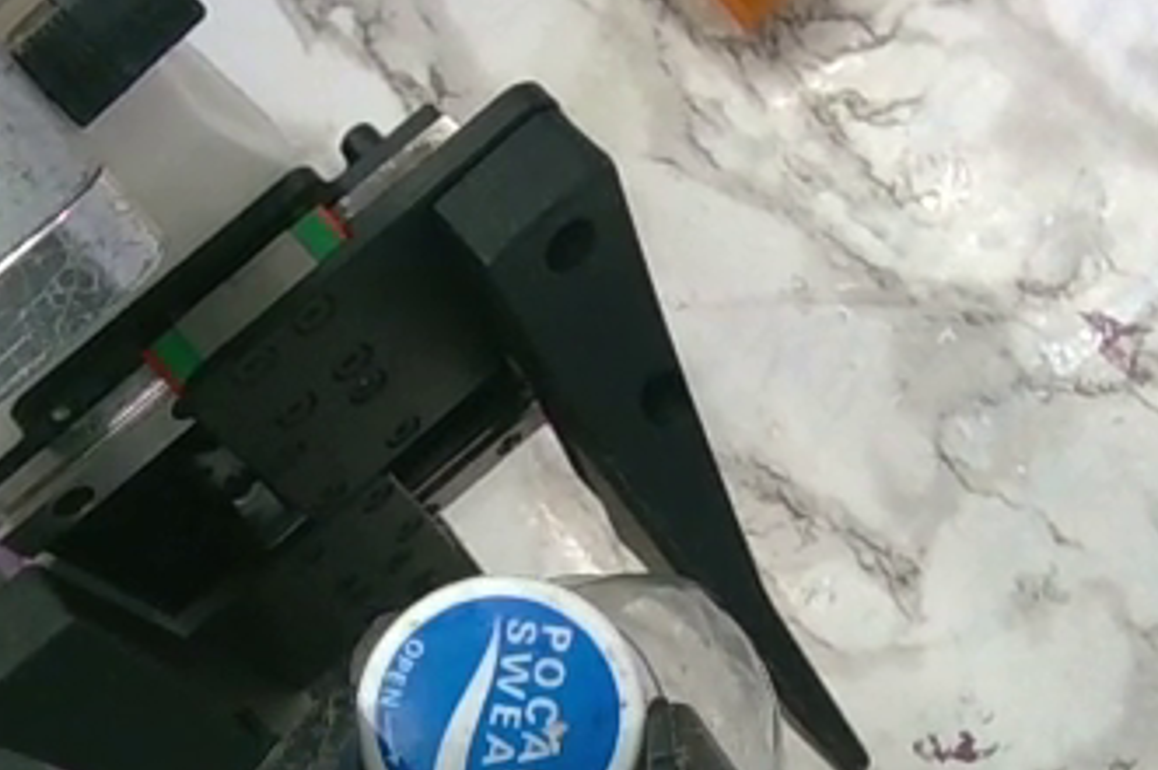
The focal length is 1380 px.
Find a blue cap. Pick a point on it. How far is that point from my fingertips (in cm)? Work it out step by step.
Where the fingertips would meet: at (520, 736), depth ≈ 14.9 cm
Blue cap: at (505, 694), depth ≈ 13.6 cm
Ahead = object depth − fingertip depth = 13.6 − 14.9 = -1.3 cm
Right of the fingertips ≈ -0.1 cm
Down from the fingertips ≈ -0.6 cm
Straight-line distance = √(ahead² + right² + down²) = √((-1.3)² + (-0.1)² + (-0.6)²) = 1.4 cm
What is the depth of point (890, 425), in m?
0.445
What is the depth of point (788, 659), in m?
0.221
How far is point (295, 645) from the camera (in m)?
0.235
